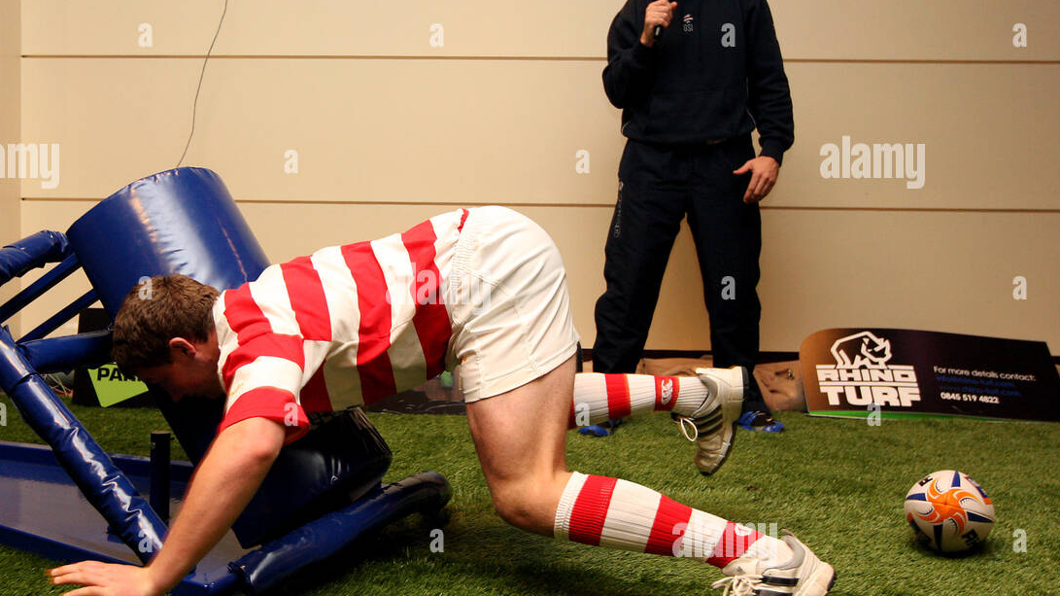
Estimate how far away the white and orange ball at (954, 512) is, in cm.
187.2
